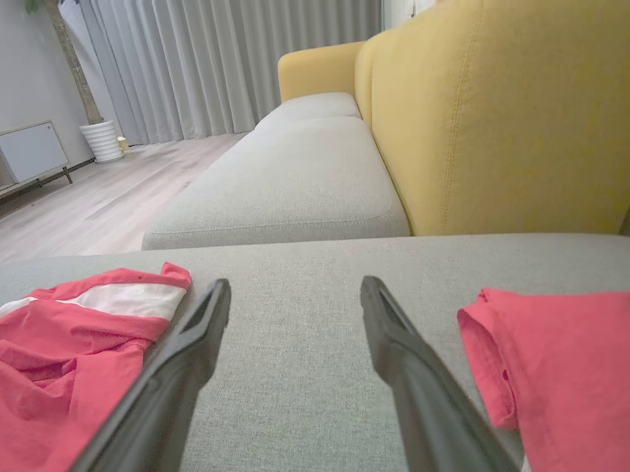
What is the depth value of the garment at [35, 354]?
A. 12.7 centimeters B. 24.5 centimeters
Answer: B
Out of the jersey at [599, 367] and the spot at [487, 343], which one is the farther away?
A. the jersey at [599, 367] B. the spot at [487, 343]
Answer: B
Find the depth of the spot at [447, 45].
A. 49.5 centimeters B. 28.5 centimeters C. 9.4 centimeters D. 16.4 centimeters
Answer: A
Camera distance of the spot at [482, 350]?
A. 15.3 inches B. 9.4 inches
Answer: B
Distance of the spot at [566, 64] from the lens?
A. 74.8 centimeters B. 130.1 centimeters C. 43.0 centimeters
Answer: C
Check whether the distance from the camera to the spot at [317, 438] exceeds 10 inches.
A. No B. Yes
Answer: A
